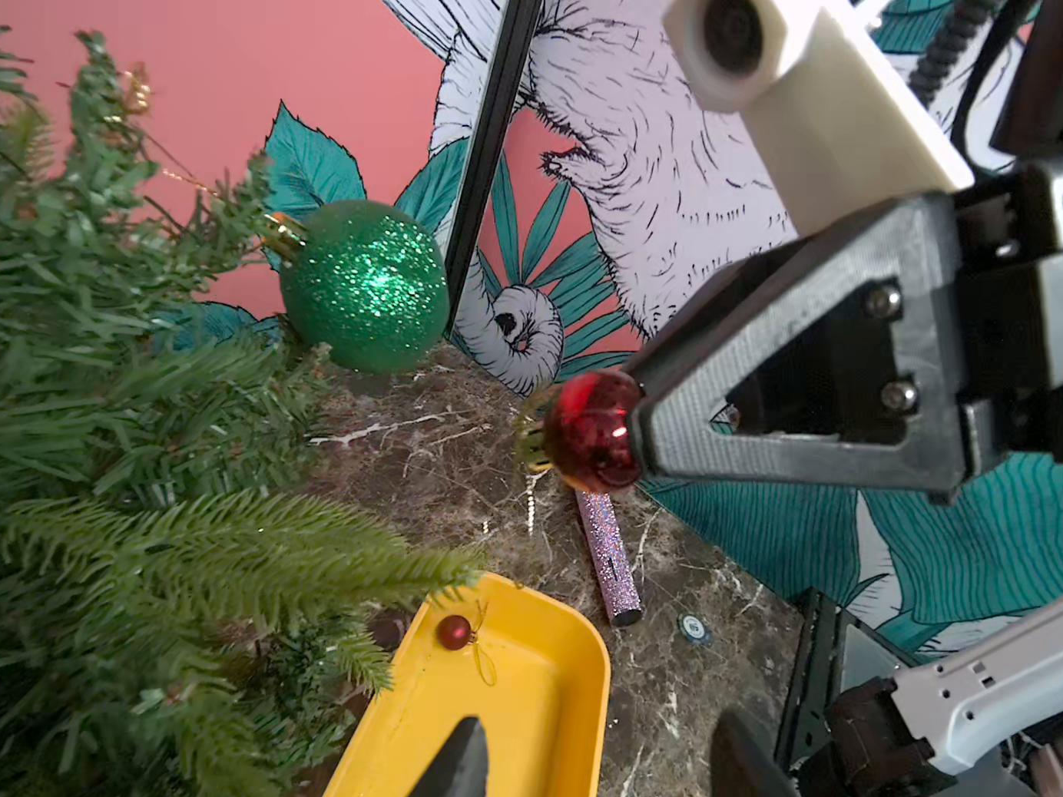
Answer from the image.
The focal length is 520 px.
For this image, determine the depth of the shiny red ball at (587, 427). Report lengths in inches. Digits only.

4.1

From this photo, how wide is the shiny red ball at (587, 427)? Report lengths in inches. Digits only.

0.7

